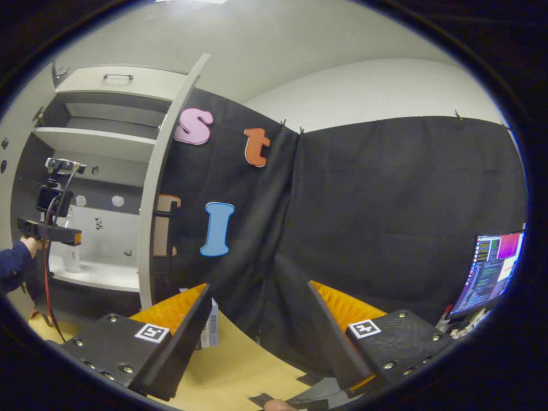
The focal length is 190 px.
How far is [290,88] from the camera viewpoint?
6.170 ft

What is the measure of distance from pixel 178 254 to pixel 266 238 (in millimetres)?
476

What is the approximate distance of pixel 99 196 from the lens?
433 millimetres

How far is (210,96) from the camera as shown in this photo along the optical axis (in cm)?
81.3

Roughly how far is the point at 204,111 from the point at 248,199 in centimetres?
58.0

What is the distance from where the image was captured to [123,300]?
408 millimetres

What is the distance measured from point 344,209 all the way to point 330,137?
0.50 m

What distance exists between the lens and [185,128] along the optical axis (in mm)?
723

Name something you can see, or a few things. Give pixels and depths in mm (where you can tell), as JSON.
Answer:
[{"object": "cabinet", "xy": [148, 188], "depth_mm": 172}, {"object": "red cable", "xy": [46, 274]}]

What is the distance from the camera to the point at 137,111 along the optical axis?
0.42 metres

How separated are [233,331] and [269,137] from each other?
1.16 metres

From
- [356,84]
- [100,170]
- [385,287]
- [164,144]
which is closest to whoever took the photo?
[164,144]

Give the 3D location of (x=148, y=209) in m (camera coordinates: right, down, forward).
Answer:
(-0.141, 0.004, 0.172)

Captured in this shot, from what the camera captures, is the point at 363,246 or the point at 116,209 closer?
the point at 116,209

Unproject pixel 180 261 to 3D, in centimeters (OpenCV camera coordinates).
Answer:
(-43.0, 29.5, 74.1)

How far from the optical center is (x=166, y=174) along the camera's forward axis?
0.68 meters

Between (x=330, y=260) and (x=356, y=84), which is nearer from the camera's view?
(x=330, y=260)

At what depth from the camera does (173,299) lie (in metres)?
0.10
